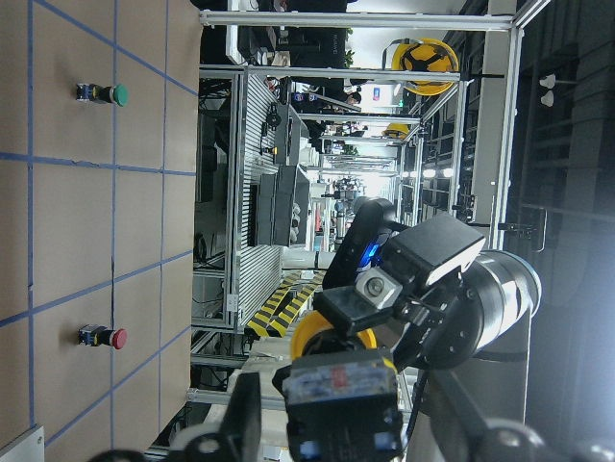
Could you tell me how far apart the point at column 184, row 136 and the point at column 445, row 295 really are in millimeters? Digits only.
Answer:
1152
distance camera the point at column 327, row 402
I need it in millimeters. Digits only.
Answer:
191
Which object, the point at column 184, row 136 or the point at column 286, row 236, has more distance to the camera?
Answer:
point at column 286, row 236
Is the point at column 301, row 440 nearer to the point the photo was taken from than the point at column 29, row 320? (Y/N)
Answer:
Y.
Distance between the point at column 52, row 428 and the point at column 301, row 440 please
I need it in millimeters. Digits only.
Answer:
774
Of the two, the point at column 52, row 428 and the point at column 445, row 295, which is closest to the camera?
Answer:
point at column 445, row 295
What's the 3D distance the point at column 327, row 402 to the point at column 29, row 320 in millimeters? Digits only.
Answer:
683
